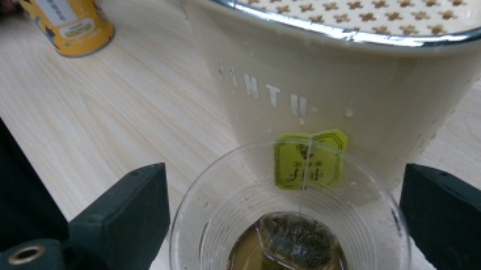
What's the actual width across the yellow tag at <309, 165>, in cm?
Close to 2.5 centimeters.
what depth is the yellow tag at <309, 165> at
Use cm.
11.2 centimeters or so.
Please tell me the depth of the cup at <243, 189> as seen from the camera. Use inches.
It's about 4.7 inches away.
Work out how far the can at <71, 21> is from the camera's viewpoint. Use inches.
It's roughly 11.0 inches from the lens.
